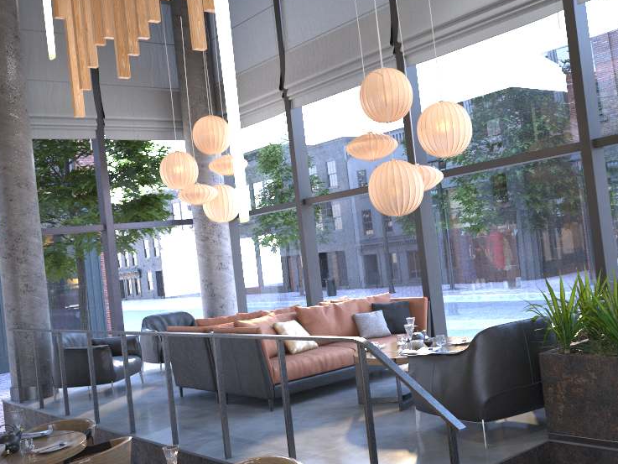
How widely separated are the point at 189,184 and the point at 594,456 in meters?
6.10

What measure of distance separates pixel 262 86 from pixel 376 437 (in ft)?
19.5

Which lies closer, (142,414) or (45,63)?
(142,414)

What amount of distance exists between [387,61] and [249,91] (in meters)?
2.68

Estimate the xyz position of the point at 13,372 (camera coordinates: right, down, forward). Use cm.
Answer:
(-346, 164, 890)

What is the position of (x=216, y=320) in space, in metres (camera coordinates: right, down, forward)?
(-0.92, 0.89, 7.49)

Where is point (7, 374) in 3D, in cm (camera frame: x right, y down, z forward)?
(-671, 318, 1694)

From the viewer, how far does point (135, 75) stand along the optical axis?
1060 centimetres

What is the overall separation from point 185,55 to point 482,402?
24.7 ft

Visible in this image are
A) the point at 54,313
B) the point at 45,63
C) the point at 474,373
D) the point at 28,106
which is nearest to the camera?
the point at 474,373

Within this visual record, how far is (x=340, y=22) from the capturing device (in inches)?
342

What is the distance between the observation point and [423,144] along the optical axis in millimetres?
6273

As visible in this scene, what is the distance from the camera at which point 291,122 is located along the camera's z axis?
9537mm

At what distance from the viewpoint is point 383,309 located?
308 inches

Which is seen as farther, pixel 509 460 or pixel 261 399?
pixel 261 399

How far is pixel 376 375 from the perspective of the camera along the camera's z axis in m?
7.70

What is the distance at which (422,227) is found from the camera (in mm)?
7857

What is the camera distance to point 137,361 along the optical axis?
8.93 meters

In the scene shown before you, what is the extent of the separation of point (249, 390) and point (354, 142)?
2404 millimetres

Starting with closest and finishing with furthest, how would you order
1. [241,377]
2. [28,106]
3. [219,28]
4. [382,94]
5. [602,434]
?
1. [219,28]
2. [602,434]
3. [382,94]
4. [241,377]
5. [28,106]

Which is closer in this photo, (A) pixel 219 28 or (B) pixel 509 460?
(A) pixel 219 28

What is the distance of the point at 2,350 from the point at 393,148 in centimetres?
1366

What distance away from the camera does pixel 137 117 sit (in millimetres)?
10483
